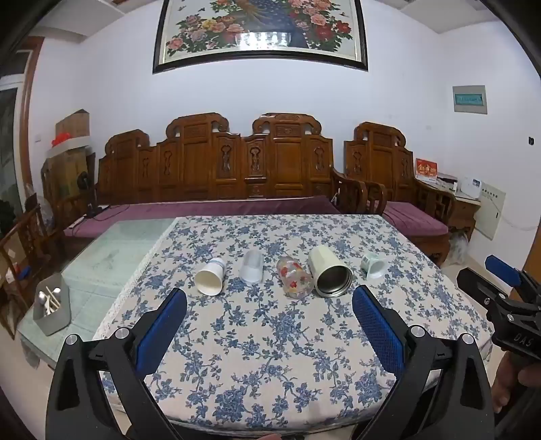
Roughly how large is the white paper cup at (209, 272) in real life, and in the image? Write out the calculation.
Real size ≈ 9.2 cm
Edges: (206, 295), (212, 258)
Apparent size = √((212 - 206)² + (295 - 258)²) = 37 px
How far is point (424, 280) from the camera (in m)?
0.492
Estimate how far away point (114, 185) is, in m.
1.483
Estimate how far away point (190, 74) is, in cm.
124.1
